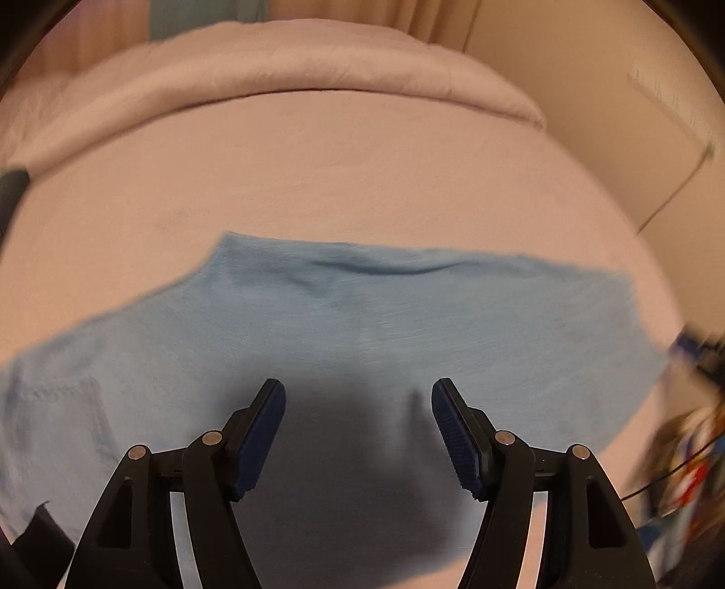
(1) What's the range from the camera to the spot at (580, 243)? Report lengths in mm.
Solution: 232 mm
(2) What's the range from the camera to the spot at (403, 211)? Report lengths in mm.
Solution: 202 mm
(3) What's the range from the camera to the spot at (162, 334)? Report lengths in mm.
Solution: 125 mm
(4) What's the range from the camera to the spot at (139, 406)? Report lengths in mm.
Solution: 103 mm
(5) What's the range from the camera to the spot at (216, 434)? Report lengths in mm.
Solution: 73 mm
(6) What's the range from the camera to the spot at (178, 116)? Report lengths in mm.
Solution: 240 mm
